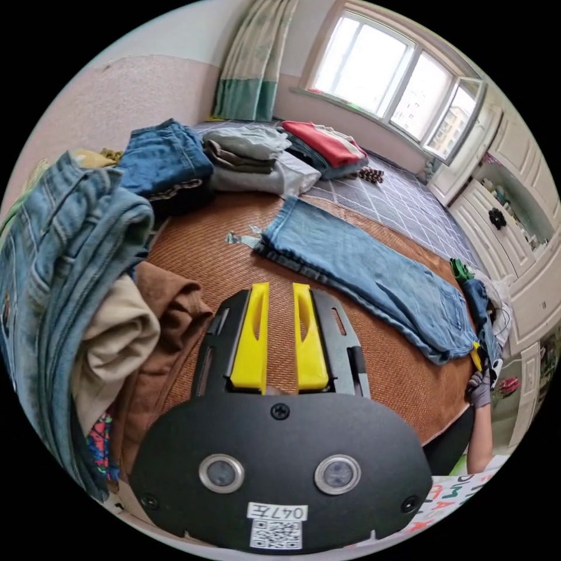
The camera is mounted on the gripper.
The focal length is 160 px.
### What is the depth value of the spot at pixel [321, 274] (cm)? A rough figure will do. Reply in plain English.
The spot at pixel [321, 274] is at a depth of 47 centimetres.

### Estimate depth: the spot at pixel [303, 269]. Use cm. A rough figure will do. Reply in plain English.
From the lens, the spot at pixel [303, 269] is about 47 centimetres away.

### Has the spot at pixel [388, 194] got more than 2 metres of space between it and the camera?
No

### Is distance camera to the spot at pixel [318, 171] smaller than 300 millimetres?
No

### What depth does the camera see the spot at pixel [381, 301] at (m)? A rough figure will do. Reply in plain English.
From the viewpoint of this photo, the spot at pixel [381, 301] is 0.47 metres away.

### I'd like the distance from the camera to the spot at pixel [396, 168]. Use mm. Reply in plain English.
The spot at pixel [396, 168] has a depth from the camera of 2199 millimetres.

